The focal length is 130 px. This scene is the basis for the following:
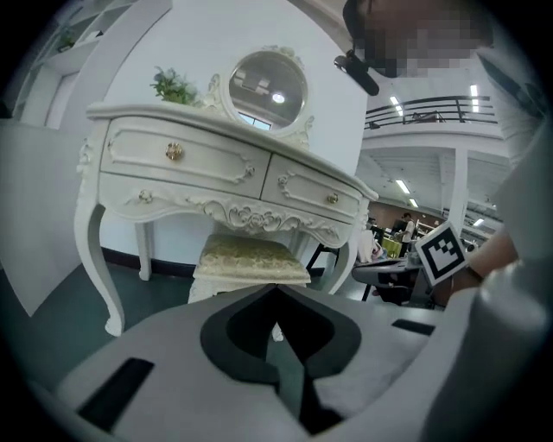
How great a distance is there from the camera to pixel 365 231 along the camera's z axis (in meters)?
0.688

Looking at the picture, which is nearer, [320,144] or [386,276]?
[386,276]

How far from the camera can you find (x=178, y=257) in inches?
25.24

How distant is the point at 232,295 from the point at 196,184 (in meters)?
0.246

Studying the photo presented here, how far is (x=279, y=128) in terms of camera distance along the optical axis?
0.654m

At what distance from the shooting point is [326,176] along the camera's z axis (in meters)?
0.354

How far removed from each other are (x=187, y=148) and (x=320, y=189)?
0.343 meters

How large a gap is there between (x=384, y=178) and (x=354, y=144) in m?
4.344

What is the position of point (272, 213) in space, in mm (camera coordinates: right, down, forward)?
(-9, -21, 332)

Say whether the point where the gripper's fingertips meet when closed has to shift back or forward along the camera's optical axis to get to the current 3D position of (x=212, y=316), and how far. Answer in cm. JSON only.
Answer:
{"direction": "back", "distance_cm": 5.1}

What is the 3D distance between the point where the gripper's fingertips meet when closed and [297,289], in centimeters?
1.7

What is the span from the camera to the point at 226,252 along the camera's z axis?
377mm

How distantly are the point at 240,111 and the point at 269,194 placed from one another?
0.578m

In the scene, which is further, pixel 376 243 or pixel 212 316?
pixel 376 243

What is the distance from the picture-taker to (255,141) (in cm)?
25.9

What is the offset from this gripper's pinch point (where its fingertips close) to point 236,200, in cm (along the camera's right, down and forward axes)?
(-10.0, -10.2, 18.1)

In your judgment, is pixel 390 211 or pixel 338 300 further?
pixel 390 211

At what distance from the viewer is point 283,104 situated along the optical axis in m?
0.624

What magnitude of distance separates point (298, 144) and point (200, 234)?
2.529ft

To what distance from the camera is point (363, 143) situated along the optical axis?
2.638 metres

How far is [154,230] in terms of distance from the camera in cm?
54.7

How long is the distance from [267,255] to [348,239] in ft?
1.131

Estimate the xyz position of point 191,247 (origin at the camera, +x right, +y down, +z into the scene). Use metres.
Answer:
(-0.485, 0.145, 0.665)

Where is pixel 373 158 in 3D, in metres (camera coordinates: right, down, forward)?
(2.702, -1.772, 2.929)

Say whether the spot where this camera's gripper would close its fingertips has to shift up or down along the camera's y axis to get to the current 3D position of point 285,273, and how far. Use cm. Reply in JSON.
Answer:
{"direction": "down", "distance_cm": 10.4}

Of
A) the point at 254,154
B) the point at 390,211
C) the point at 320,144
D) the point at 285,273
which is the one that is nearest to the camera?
the point at 254,154

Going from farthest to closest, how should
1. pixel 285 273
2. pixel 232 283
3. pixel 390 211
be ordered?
pixel 390 211, pixel 285 273, pixel 232 283
